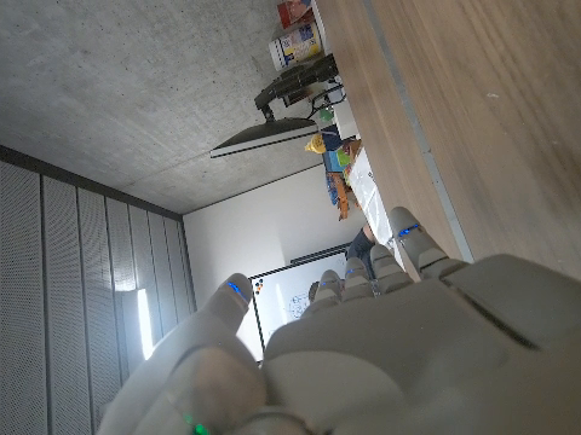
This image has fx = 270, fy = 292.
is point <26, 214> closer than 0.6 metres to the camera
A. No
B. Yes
A

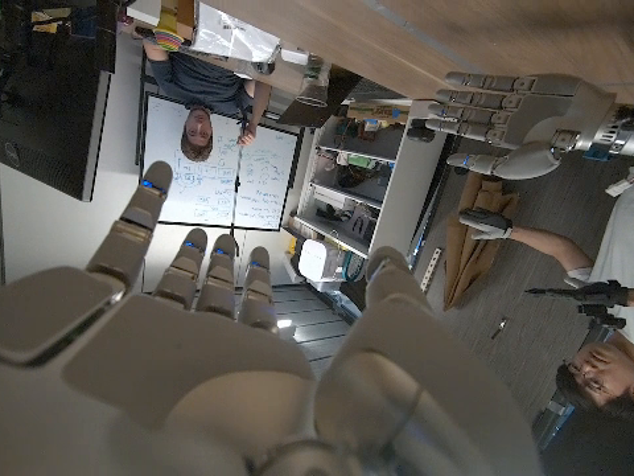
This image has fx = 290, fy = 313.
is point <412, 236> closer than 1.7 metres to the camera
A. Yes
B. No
B

